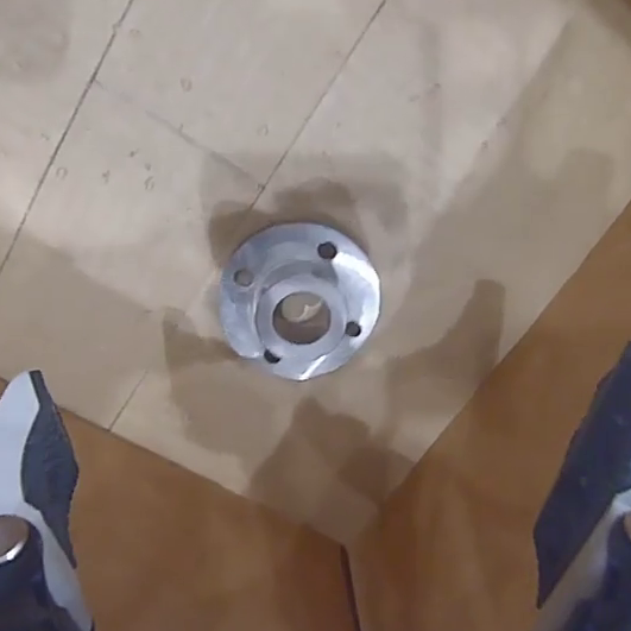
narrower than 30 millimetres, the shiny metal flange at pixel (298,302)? no
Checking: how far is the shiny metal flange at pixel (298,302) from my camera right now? 19.8 centimetres
